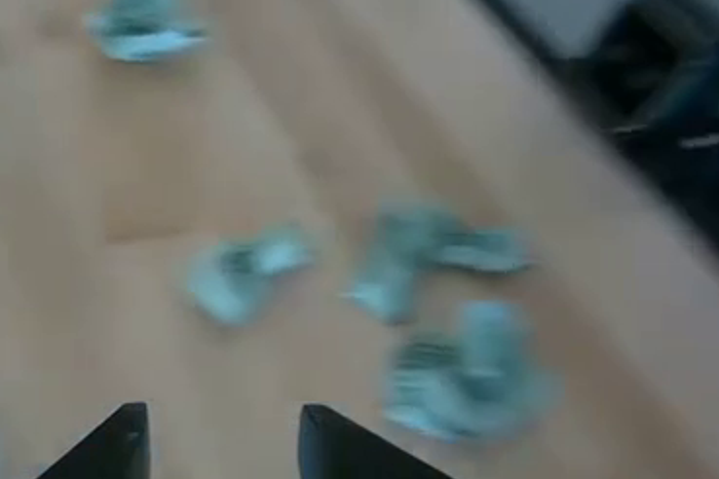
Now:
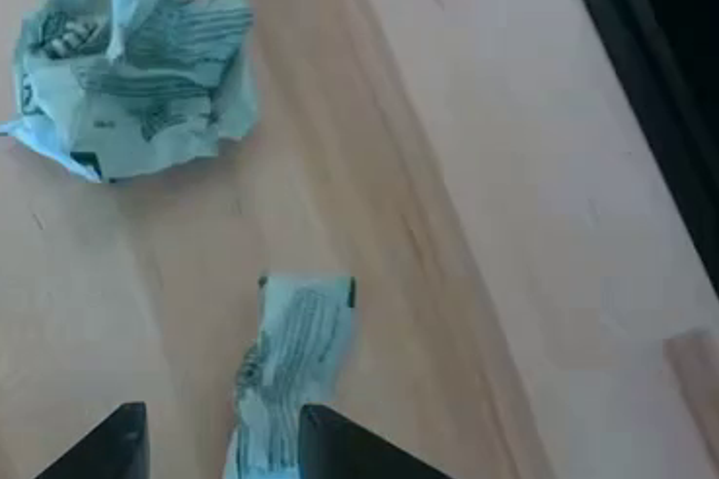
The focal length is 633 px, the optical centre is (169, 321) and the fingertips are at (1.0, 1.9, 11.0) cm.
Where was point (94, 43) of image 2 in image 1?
[446, 355]
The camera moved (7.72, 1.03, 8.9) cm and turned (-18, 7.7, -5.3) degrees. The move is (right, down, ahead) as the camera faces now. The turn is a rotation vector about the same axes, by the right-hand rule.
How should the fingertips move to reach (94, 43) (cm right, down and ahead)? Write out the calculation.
Match in image 1: (446, 355)
Lens distortion: small
Without the rotation = (446, 355) rotated by (18, -7.7, 5.3) degrees = (360, 177)
Disparity in x = 360 − 94 = 266 px
Pixels from centre = 360 − 169 = 191 px
Depth = (focal length × move right − pixels from centre × move ahead) ÷ disparity = (633 × 7.72 − 191 × 8.9) ÷ 266 = (4886.76 − 1699.9) ÷ 266 = 3186.86 ÷ 266 = 12.0 cm
Right of the camera = (x − centre x) × depth ÷ focal length = (94 − 169) × 12.0 ÷ 633 = -1.4 cm
Down from the camera = (y − centre y) × depth ÷ focal length = (43 − 321) × 12.0 ÷ 633 = -5.3 cm
Offset = (right, down, depth) − fingertips = (-1.4, -5.3, 12.0) − (1.0, 1.9, 11.0) = (-2.4, -7.2, 1.0) cm
Between the fingers? no
